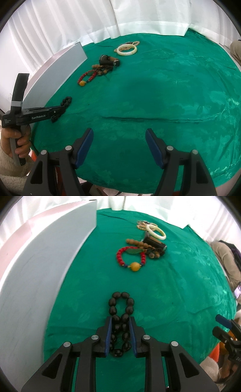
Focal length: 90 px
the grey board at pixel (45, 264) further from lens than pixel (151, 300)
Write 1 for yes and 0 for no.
0
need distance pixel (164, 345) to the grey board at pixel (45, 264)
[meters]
0.163
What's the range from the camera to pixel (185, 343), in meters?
0.125
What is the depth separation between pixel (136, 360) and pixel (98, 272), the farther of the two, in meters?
0.050
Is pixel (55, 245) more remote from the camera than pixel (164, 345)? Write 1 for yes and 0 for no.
1
